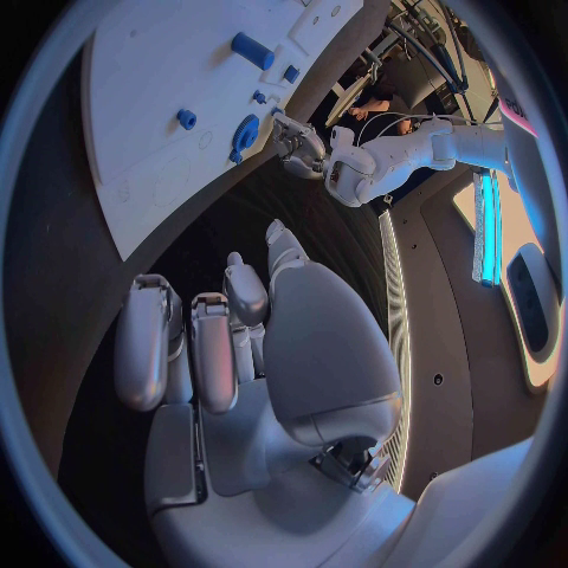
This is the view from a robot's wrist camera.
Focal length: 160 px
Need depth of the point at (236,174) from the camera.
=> 370 millimetres
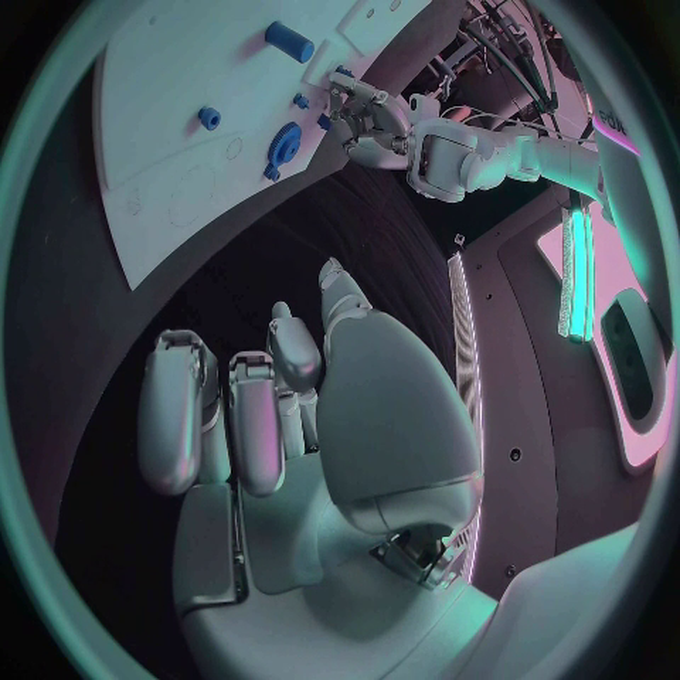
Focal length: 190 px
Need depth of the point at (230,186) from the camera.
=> 195 millimetres
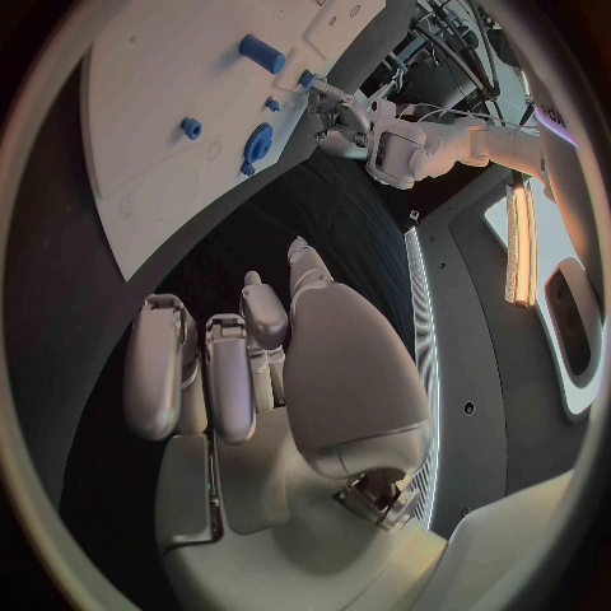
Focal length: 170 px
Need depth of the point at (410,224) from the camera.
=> 2665 millimetres
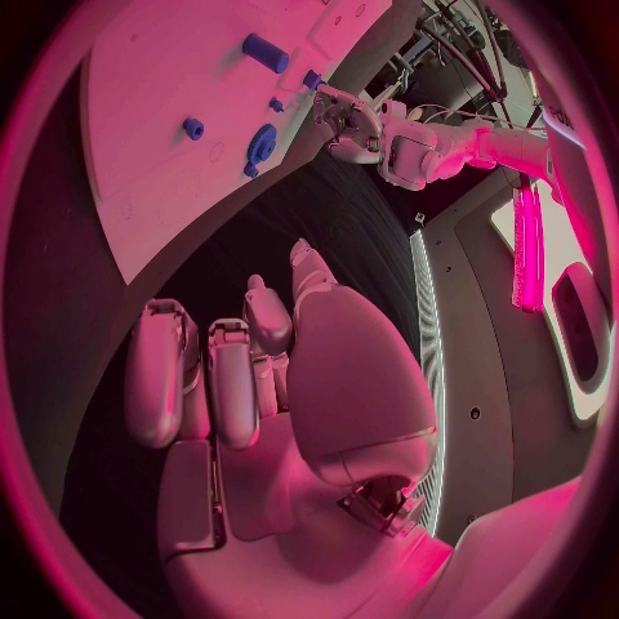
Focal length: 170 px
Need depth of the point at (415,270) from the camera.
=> 2220 millimetres
